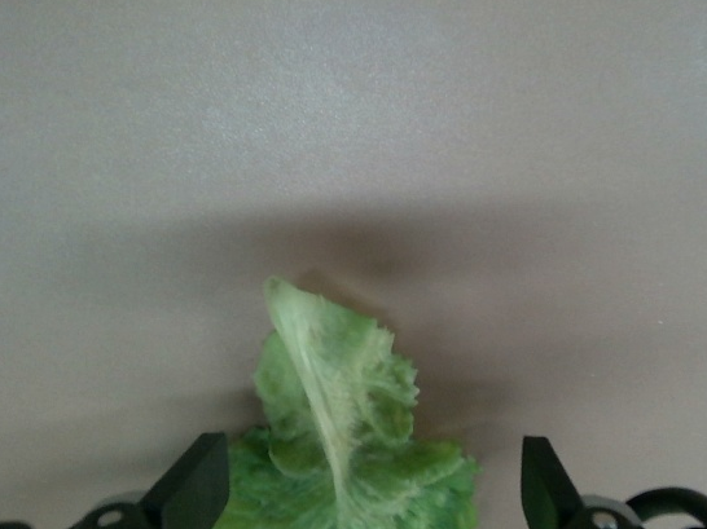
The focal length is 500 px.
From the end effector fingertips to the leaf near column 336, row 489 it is 0.037 m.
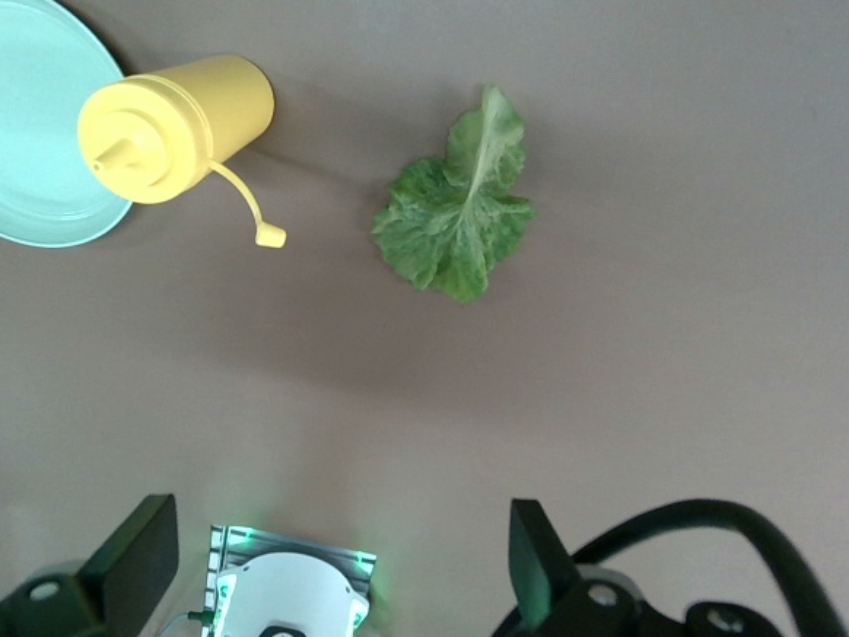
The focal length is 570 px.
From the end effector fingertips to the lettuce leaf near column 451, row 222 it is 0.315 m.
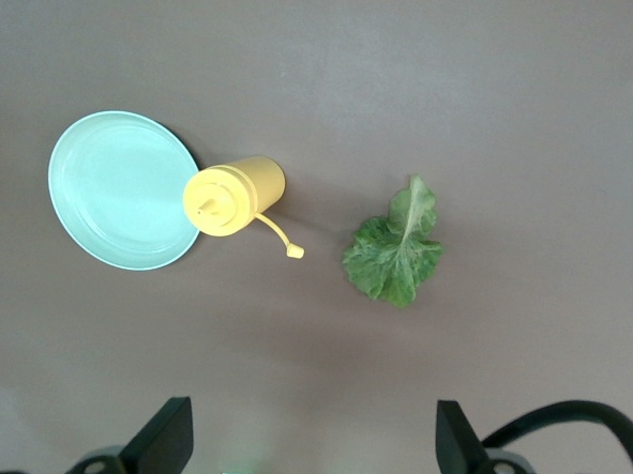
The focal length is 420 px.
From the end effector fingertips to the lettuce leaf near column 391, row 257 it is 0.376 m.
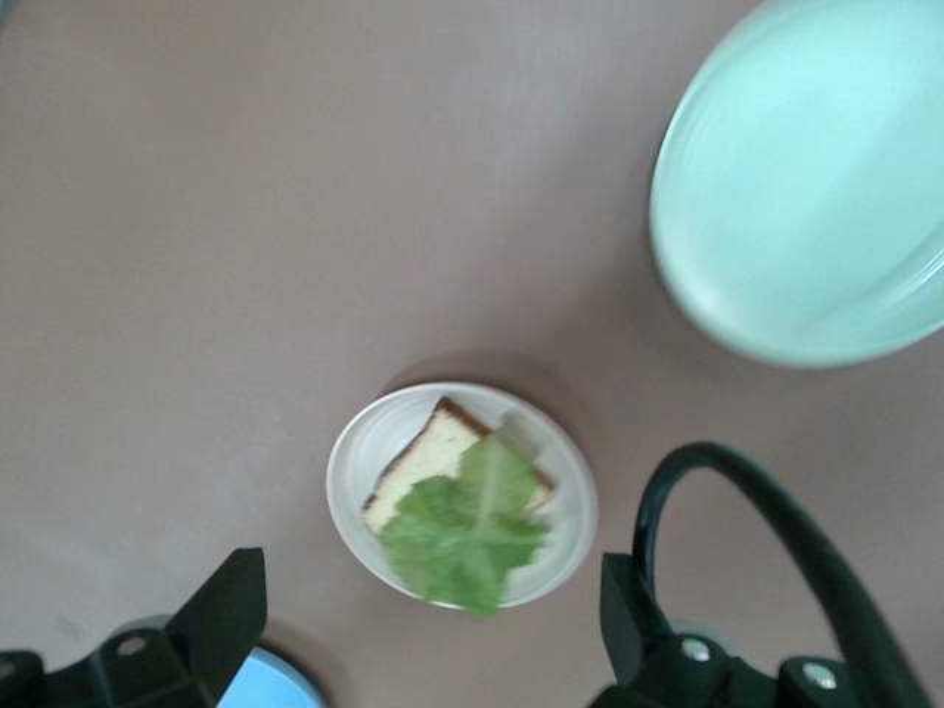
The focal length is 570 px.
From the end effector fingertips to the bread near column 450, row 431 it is 0.240 m.
